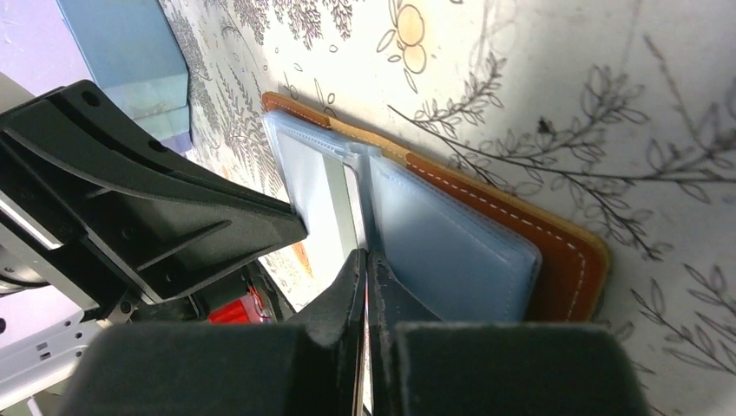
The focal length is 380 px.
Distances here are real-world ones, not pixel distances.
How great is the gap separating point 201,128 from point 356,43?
1.126 ft

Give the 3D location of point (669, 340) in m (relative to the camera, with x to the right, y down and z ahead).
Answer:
(0.056, 0.024, 0.070)

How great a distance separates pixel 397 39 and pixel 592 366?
91 mm

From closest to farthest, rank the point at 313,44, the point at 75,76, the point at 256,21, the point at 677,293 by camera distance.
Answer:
the point at 677,293 → the point at 313,44 → the point at 256,21 → the point at 75,76

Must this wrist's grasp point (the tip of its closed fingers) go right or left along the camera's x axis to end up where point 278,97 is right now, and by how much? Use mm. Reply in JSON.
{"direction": "left", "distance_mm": 43}

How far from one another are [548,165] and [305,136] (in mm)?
98

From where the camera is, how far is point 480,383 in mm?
30

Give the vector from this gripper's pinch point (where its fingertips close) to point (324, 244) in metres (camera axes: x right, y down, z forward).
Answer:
(-0.022, -0.003, 0.030)

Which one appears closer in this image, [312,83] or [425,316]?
[425,316]

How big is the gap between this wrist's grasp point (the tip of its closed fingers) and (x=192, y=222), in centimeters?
8.8

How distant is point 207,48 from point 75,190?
0.15 meters

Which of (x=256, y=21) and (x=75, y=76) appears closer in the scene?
(x=256, y=21)

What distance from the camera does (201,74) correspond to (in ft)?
1.00

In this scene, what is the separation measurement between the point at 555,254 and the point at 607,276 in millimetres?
10

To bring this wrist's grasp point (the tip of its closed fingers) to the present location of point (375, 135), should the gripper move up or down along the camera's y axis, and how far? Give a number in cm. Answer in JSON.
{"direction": "up", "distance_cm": 4.4}

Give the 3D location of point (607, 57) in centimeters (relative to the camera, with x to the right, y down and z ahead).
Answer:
(3.9, -2.5, 6.1)

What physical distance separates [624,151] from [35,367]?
49.4 cm

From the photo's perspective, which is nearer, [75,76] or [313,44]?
[313,44]

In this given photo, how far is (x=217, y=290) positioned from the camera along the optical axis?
458mm

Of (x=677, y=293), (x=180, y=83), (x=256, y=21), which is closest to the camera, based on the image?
(x=677, y=293)

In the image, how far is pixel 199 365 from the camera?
0.103 feet

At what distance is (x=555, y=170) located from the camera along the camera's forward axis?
0.08 meters

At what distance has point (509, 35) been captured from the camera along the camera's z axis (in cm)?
7.3

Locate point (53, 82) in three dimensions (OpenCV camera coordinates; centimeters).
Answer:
(-44.6, -18.2, 52.0)

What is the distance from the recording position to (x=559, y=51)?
6.7cm

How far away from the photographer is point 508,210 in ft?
0.29

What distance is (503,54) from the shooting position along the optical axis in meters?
0.08
